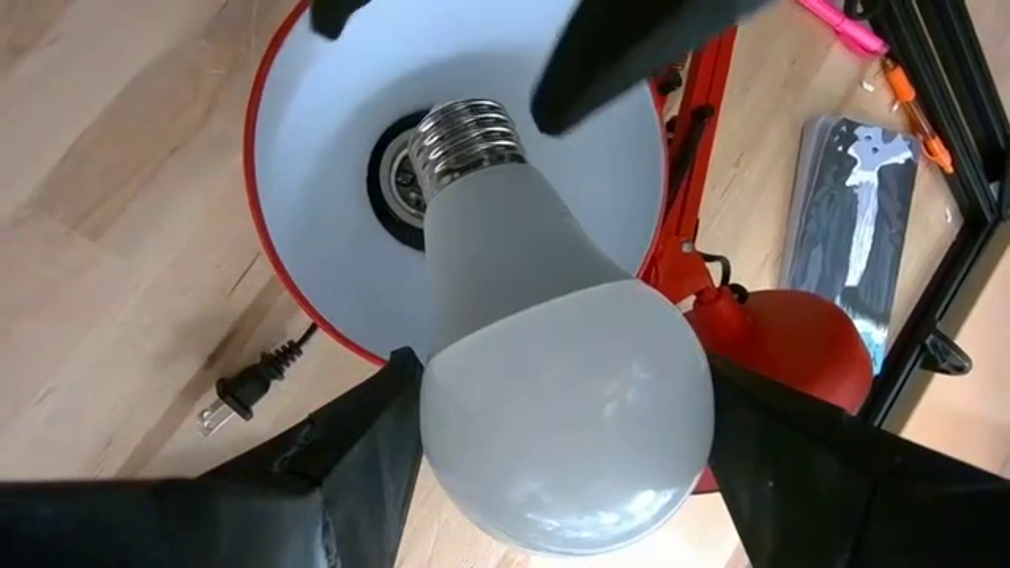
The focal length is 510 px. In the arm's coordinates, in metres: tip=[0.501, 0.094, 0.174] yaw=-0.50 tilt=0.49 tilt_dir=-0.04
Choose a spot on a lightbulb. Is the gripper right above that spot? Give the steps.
Lightbulb: pixel (565, 387)
Going straight down, the gripper lands at: (562, 373)
Offset right in the picture ≈ -0.014 m
Offset up in the picture ≈ 0.006 m, after correcting for the viewing angle (in raw pixels, the point is below the landing spot)
Picture right, in the arm's axes = (cos(yaw), sin(yaw)) = (cos(-0.50), sin(-0.50)) = (0.878, -0.479)
Picture up, in the arm's axes = (-sin(yaw), cos(yaw)) = (0.479, 0.878)
Move = offset right × picture right + offset up × picture up = -0.014 × (0.878, -0.479) + 0.006 × (0.479, 0.878) = (-0.009, 0.012) m
Target = tip + move = (0.501, 0.094) + (-0.009, 0.012) = (0.492, 0.106) m
Length of the move = √((-0.009)² + 0.012²) = 0.015 m
Lined up (within 0.02 m)? 0.015 < 0.02, so yes
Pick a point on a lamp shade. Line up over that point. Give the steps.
Lamp shade: pixel (422, 54)
Going straight down, the gripper lands at: (562, 373)
Offset right in the picture ≈ -0.005 m
Offset up in the picture ≈ 0.085 m
Picture right, in the arm's axes = (cos(yaw), sin(yaw)) = (cos(-0.50), sin(-0.50)) = (0.878, -0.479)
Picture up, in the arm's axes = (-sin(yaw), cos(yaw)) = (0.479, 0.878)
Move = offset right × picture right + offset up × picture up = -0.005 × (0.878, -0.479) + 0.085 × (0.479, 0.878) = (0.036, 0.077) m
Target = tip + move = (0.501, 0.094) + (0.036, 0.077) = (0.537, 0.171) m
Length of the move = √(0.036² + 0.077²) = 0.085 m
Lined up before the move (within 0.02 m)? 0.085 ≥ 0.02, so no
